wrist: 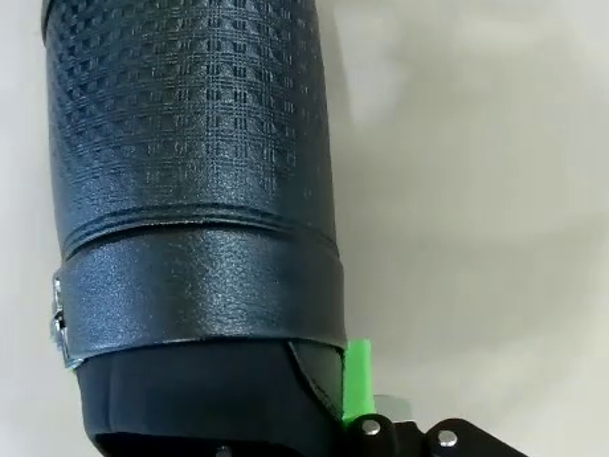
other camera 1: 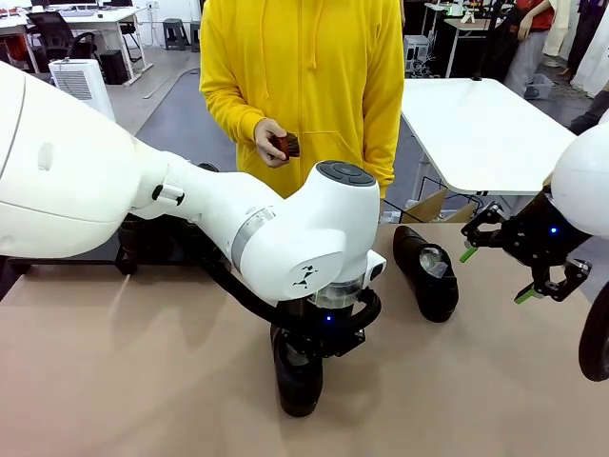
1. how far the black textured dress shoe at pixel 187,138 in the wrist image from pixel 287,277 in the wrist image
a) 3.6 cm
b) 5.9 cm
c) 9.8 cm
a
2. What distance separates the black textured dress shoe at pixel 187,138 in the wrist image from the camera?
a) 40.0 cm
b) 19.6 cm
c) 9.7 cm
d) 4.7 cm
c
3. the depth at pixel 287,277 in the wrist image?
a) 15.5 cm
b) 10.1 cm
b
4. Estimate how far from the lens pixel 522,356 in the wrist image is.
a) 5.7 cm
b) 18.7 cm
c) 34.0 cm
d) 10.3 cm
b
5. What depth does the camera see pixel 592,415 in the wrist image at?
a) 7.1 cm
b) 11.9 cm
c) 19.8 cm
c
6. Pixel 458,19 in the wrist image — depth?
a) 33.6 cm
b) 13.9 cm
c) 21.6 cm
b
